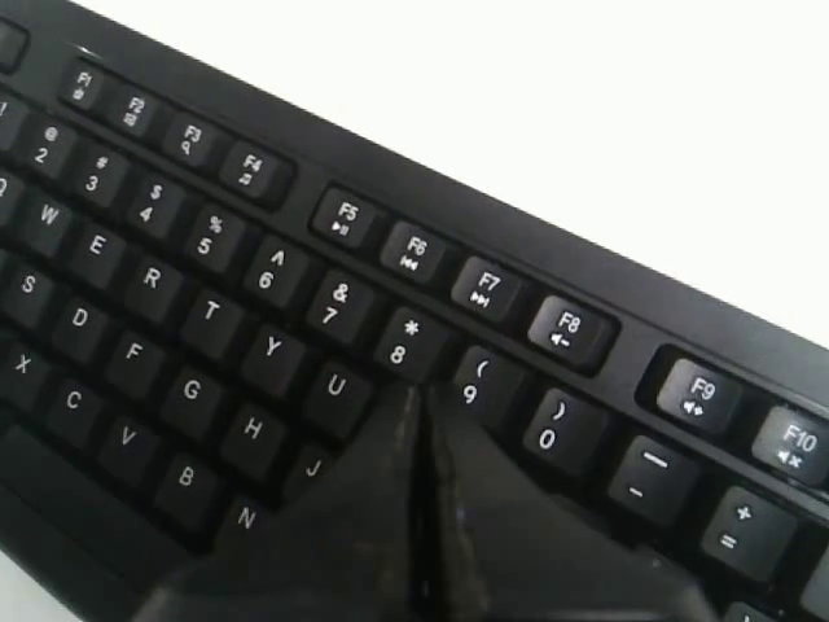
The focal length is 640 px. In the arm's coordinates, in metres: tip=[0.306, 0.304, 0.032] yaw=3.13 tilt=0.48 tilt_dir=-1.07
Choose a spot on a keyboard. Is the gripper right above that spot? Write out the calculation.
Keyboard: pixel (226, 266)
Going straight down, the gripper lands at: (445, 441)
Gap right in the image ≈ -0.057 m
Gap up in the image ≈ 0.040 m
Image right, in the arm's axes = (cos(yaw), sin(yaw)) = (cos(3.13), sin(3.13)) = (-1.000, 0.012)
Image up, in the arm's axes = (-sin(yaw), cos(yaw)) = (-0.012, -1.000)
Move = gap right × image right + gap up × image up = -0.057 × (-1.000, 0.012) + 0.040 × (-0.012, -1.000) = (0.057, -0.041) m
Target = tip + move = (0.306, 0.304) + (0.057, -0.041) = (0.363, 0.263) m
Distance to move = √(0.057² + (-0.041)²) = 0.070 m
Lined up (within 0.02 m)? 0.070 ≥ 0.02, so no
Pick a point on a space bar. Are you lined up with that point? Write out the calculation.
Space bar: pixel (93, 518)
Going straight down, the gripper lands at: (445, 441)
Gap right in the image ≈ -0.093 m
Gap up in the image ≈ -0.025 m
Image right, in the arm's axes = (cos(yaw), sin(yaw)) = (cos(3.13), sin(3.13)) = (-1.000, 0.012)
Image up, in the arm's axes = (-sin(yaw), cos(yaw)) = (-0.012, -1.000)
Move = gap right × image right + gap up × image up = -0.093 × (-1.000, 0.012) + (-0.025) × (-0.012, -1.000) = (0.093, 0.024) m
Target = tip + move = (0.306, 0.304) + (0.093, 0.024) = (0.399, 0.328) m
Distance to move = √(0.093² + 0.024²) = 0.096 m
Lined up (within 0.02 m)? 0.096 ≥ 0.02, so no
